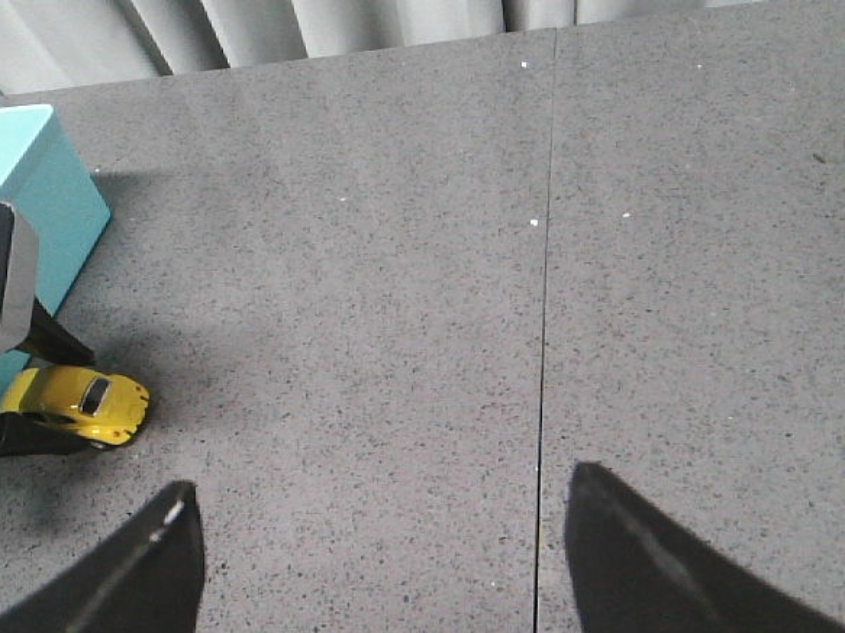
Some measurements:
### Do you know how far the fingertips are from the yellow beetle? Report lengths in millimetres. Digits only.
351

